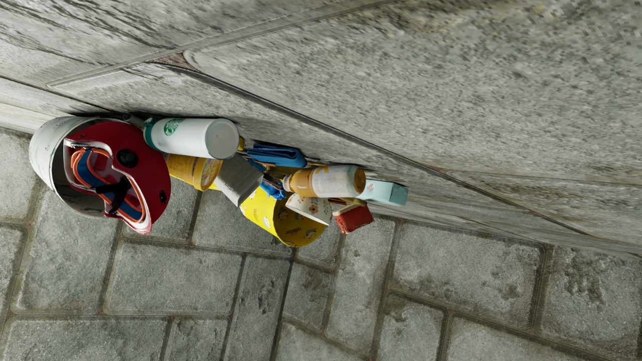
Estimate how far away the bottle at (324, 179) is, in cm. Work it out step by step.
Edges: (283, 181), (366, 180)
Physical span parallel to the image plane ~ 18.0 cm
Apparent span = sqrt((366 - 283)**2 + (181 - 180)**2) = 83 px
Focal length ~ 460 px
Distance from the camera = focal length * physical span / apparent span = 460 * 18.0 / 83 = 99.8 cm
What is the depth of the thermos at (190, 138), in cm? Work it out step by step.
Edges: (144, 137), (239, 138)
Physical span parallel to the image plane ~ 16.7 cm
Apparent span = sqrt((239 - 144)**2 + (138 - 137)**2) = 95 px
Distance from the camera = focal length * physical span / apparent span = 460 * 16.7 / 95 = 80.9 cm
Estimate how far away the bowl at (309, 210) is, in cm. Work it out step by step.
Edges: (288, 198), (332, 216)
Physical span parallel to the image plane ~ 11.1 cm
Apparent span = sqrt((332 - 288)**2 + (216 - 198)**2) = 48 px
Distance from the camera = focal length * physical span / apparent span = 460 * 11.1 / 48 = 106.4 cm
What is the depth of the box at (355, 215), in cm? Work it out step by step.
Edges: (344, 197), (357, 228)
Physical span parallel to the image plane ~ 9.0 cm
Apparent span = sqrt((357 - 344)**2 + (228 - 197)**2) = 34 px
Distance from the camera = focal length * physical span / apparent span = 460 * 9.0 / 34 = 121.8 cm
